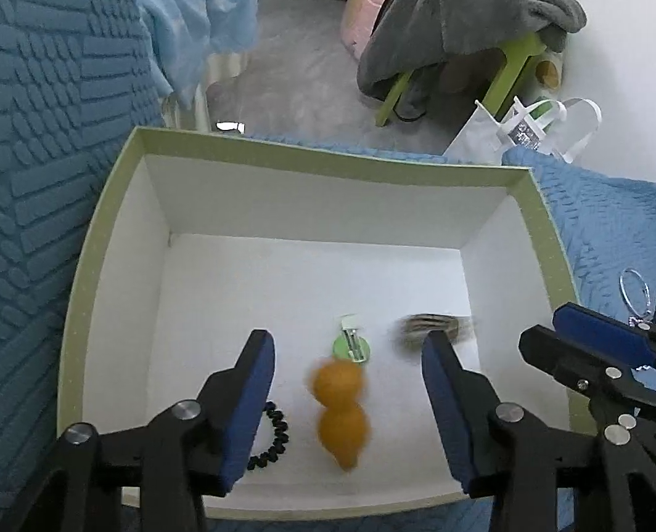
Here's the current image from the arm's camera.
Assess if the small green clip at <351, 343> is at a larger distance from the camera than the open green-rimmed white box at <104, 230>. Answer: Yep.
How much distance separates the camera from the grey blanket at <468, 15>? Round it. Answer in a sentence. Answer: Relative to the camera, the grey blanket at <468, 15> sits at a depth of 57 cm.
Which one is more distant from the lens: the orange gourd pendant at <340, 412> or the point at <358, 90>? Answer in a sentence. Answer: Between the orange gourd pendant at <340, 412> and the point at <358, 90>, the object deeper in the scene is the point at <358, 90>.
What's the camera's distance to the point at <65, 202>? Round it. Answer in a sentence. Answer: In this image, the depth of the point at <65, 202> is roughly 15 cm.
